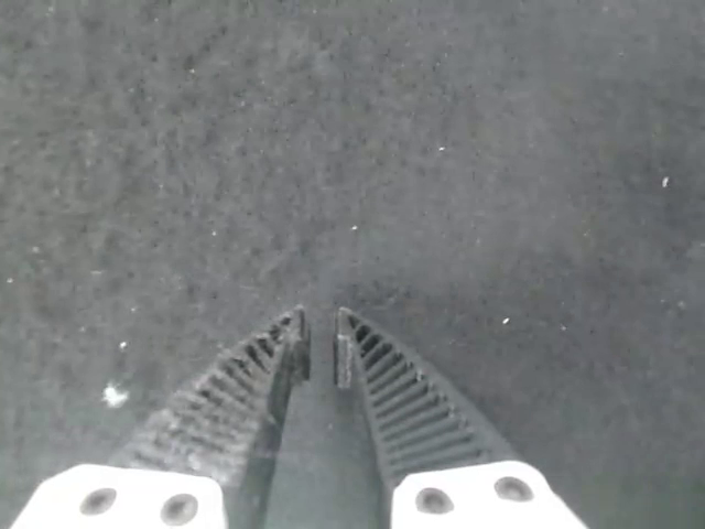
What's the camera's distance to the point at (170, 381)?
About 13.5 cm

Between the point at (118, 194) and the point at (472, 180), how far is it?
About 9.7 cm

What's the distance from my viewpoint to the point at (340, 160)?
About 13.7 cm

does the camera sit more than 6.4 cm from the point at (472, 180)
Yes

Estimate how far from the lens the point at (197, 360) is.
About 13.5 cm

